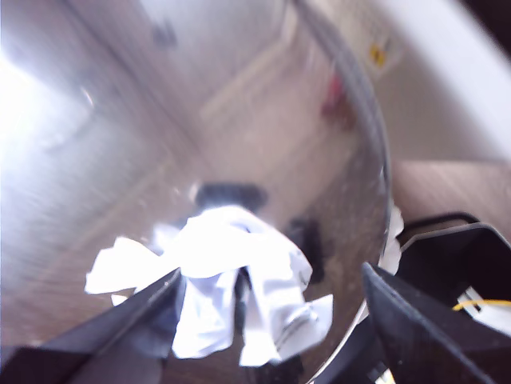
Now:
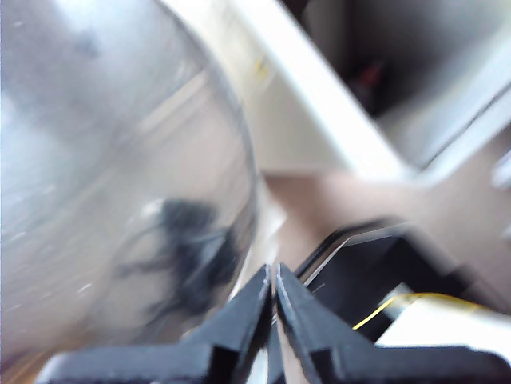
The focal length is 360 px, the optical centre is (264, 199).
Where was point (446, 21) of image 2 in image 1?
out of view
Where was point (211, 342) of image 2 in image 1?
on the gripper
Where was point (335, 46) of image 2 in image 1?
hidden
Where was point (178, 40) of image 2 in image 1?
[317, 39]
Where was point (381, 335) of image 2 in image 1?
hidden
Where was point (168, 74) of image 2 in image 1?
[306, 75]
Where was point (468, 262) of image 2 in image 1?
out of view
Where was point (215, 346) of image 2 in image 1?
on the gripper
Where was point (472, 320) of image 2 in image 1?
out of view
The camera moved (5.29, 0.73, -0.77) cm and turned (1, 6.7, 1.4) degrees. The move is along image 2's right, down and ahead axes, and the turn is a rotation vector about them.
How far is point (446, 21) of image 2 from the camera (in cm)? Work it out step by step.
In image 1: out of view, so can't triangulate
Depth ≈ 35.8 cm
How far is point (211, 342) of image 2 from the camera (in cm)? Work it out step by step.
In image 1: it moves with the camera, so can't triangulate
Depth ≈ 8.0 cm
